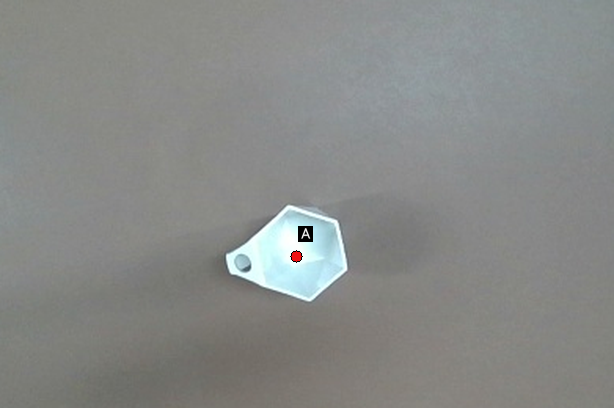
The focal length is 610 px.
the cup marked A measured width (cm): 10.1
